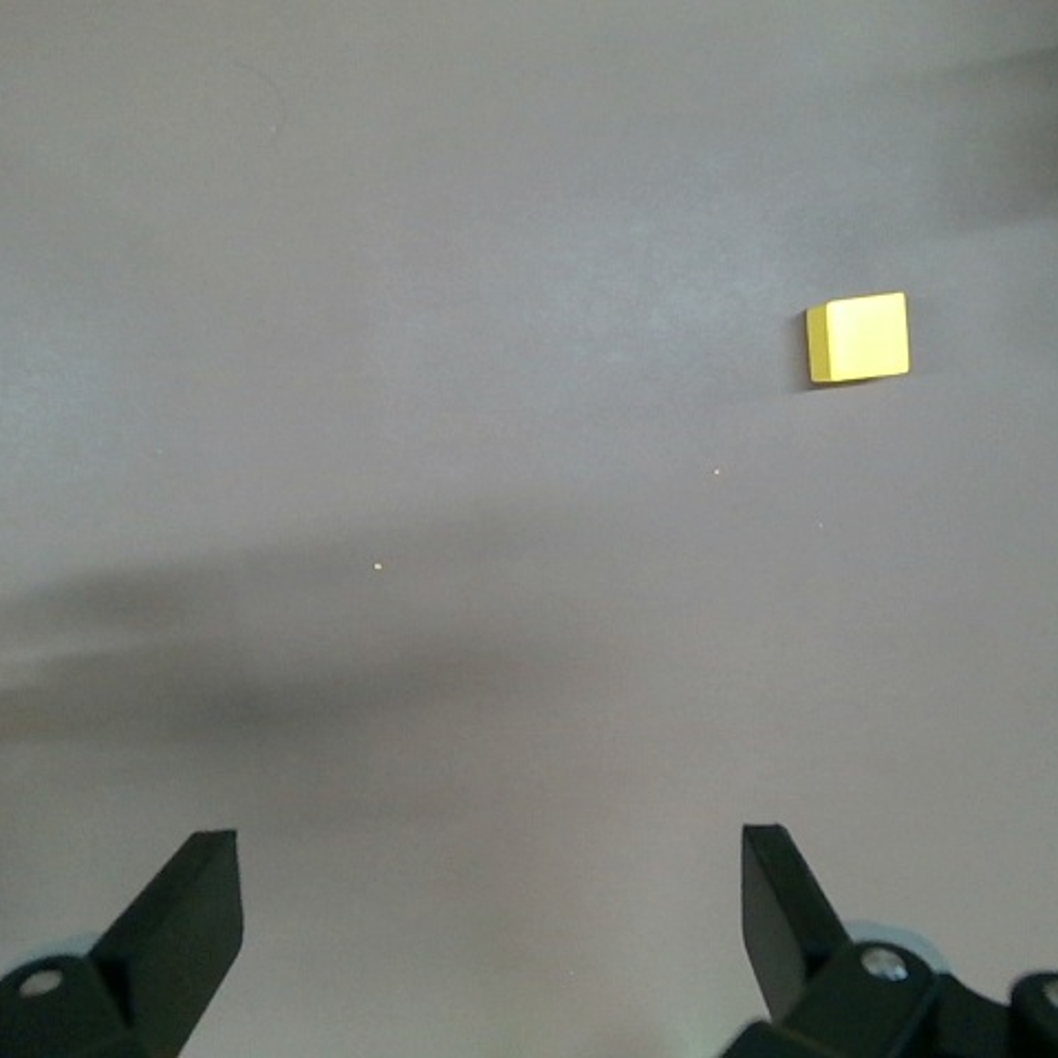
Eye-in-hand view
The real-world width of the yellow block is close to 58 millimeters.
Seen from the camera, the yellow block lies at a depth of 529 millimeters.
